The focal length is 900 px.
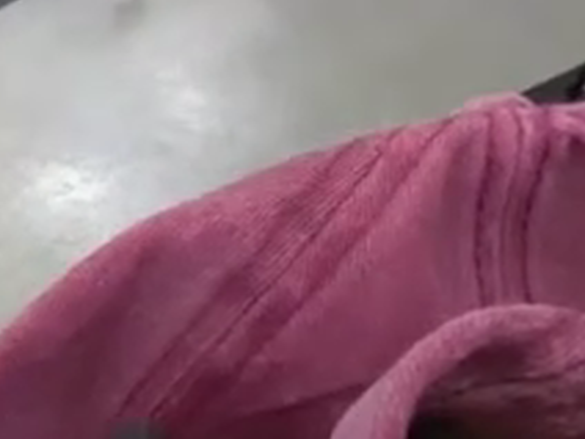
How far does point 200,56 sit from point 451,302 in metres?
1.500

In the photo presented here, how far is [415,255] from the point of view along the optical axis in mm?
120

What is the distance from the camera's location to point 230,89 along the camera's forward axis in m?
1.532

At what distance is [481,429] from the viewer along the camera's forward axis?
10.3 cm

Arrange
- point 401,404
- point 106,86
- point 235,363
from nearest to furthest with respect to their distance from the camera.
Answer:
point 401,404 → point 235,363 → point 106,86

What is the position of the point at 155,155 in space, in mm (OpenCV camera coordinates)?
(-225, -101, 1455)

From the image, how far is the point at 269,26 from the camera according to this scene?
5.300 feet

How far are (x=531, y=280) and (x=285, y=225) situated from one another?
0.112ft

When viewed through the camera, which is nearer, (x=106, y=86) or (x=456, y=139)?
(x=456, y=139)

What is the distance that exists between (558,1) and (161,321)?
1636mm

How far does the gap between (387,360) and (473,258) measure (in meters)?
0.018

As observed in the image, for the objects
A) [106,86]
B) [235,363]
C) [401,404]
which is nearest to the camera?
[401,404]

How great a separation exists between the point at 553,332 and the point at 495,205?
25mm

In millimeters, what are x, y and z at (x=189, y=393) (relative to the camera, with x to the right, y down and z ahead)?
(-14, 23, 116)

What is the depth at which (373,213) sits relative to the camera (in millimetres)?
120

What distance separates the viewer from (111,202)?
1.400m

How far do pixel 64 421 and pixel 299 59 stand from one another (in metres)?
1.482

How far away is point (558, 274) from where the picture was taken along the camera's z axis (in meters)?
0.126

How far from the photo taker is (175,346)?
0.117 m

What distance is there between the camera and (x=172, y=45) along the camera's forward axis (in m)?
1.594

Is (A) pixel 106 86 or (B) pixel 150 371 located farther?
(A) pixel 106 86

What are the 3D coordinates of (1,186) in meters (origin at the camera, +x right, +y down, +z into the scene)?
(-0.473, -0.053, 1.421)
